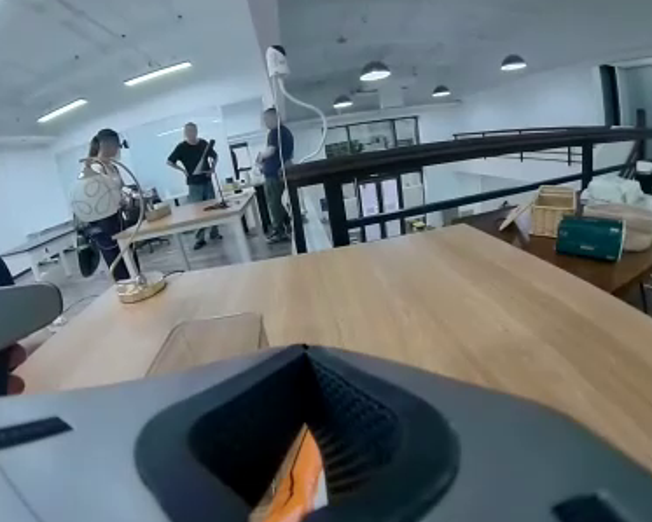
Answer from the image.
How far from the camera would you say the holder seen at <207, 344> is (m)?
0.37
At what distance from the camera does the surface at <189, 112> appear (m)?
4.24
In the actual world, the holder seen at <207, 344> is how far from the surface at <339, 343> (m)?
0.20
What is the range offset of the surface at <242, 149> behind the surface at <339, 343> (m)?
4.35
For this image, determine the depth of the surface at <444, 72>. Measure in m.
4.93
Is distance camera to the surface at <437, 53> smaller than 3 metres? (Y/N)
N.
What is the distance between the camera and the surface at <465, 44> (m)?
4.29
